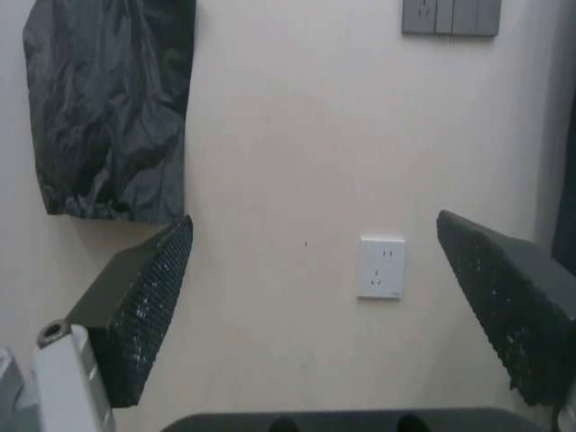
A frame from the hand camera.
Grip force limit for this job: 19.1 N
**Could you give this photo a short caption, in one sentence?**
A gripper's dark textured fingers face a pale wall with electrical outlets and a hanging black plastic sheet or bag.

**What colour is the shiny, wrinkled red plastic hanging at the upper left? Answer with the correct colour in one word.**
Black

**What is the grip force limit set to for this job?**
19.1 N

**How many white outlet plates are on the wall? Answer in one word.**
One

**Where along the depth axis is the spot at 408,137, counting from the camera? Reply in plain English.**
The spot at 408,137 is at a depth of 55.4 cm.

